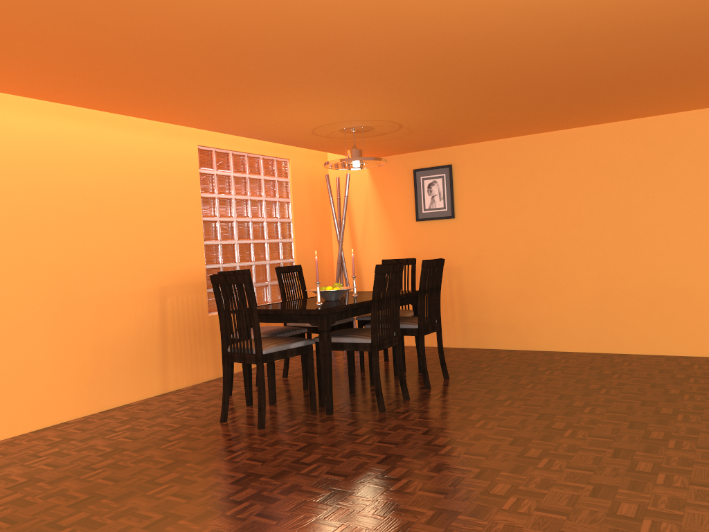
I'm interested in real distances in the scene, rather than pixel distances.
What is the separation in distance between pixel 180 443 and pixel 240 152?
102 inches

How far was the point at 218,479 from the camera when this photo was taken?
2465mm

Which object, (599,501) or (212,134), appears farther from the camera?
(212,134)

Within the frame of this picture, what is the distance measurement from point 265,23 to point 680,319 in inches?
143

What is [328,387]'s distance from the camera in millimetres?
3318

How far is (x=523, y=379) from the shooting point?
392 centimetres

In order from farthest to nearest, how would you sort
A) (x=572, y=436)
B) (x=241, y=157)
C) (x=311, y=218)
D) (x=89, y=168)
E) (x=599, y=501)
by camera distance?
(x=311, y=218)
(x=241, y=157)
(x=89, y=168)
(x=572, y=436)
(x=599, y=501)

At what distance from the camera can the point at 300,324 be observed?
170 inches

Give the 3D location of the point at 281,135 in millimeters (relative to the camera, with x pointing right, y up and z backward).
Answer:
(-509, 910, -4281)

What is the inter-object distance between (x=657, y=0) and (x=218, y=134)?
10.6 ft

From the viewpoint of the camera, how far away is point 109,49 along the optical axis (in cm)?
237

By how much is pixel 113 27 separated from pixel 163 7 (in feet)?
0.87

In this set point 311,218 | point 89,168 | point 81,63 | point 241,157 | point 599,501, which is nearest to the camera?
point 599,501

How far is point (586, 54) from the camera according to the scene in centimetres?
280

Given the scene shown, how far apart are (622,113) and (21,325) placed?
400 cm

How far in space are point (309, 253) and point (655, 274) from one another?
9.28 ft

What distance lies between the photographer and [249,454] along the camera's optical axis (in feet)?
9.04

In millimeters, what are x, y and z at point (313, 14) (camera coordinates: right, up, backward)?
(-141, 878, -2141)

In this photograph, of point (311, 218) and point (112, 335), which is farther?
point (311, 218)

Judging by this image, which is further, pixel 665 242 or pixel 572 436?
pixel 665 242

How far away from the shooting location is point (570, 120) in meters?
4.34

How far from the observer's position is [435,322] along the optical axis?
4.01 m

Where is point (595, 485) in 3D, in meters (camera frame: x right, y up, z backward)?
(0.86, -0.78, -2.18)
